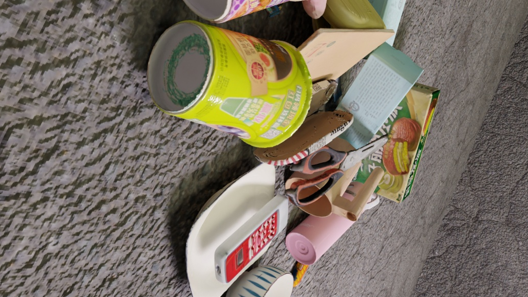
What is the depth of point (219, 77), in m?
0.377
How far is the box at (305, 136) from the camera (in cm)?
61.1
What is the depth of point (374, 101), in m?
0.700
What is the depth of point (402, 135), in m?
0.922
